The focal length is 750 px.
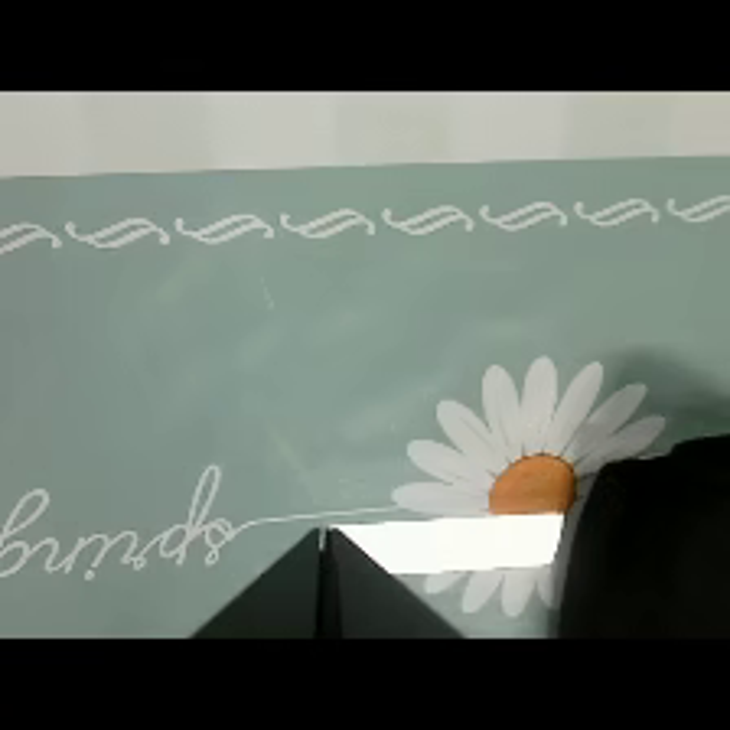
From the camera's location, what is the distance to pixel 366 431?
310mm

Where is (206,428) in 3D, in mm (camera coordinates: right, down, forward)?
(-44, 9, 298)

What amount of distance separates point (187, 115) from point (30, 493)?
0.16m

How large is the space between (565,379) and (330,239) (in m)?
0.12

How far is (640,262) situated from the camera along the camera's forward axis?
30.1 centimetres

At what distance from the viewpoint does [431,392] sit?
1.012 ft

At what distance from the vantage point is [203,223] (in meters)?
0.27

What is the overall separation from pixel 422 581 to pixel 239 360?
0.14 m

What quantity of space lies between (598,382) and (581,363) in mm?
13

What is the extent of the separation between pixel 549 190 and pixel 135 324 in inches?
6.46

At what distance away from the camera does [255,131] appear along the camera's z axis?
259mm

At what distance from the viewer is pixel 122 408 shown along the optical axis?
28.9cm

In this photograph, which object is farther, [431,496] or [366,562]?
[431,496]

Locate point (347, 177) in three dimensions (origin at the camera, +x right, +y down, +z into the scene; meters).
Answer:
(0.011, -0.083, 0.270)

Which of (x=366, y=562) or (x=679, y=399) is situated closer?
(x=366, y=562)

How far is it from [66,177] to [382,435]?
15.5 cm

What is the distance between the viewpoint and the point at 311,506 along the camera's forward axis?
32.0 cm

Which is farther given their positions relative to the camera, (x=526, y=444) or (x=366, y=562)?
(x=526, y=444)

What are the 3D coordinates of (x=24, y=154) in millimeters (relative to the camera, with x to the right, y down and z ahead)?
(-97, -84, 250)

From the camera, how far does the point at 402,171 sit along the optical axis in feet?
0.89

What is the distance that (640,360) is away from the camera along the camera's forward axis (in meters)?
0.32
